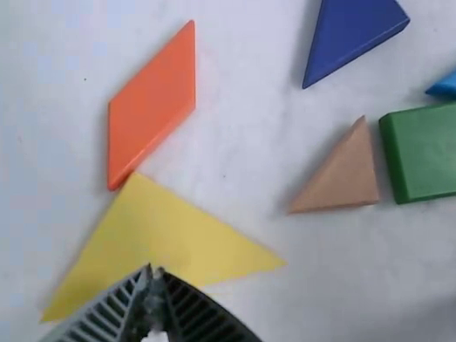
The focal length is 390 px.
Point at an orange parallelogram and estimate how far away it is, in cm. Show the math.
Position in the image: (153, 105)
Edges: (127, 82), (175, 128)
Span in pixels = sqrt((175 - 127)^2 + (128 - 82)^2) = 66 px
True span ≈ 2.6 cm
Depth = focal length * true span / span in pixels = 390 * 2.6 / 66 = 15.4 cm
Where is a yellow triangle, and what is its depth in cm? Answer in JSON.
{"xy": [160, 240], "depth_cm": 14.6}
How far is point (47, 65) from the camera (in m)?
0.164
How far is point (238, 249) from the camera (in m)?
0.144
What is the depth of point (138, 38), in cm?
16.3
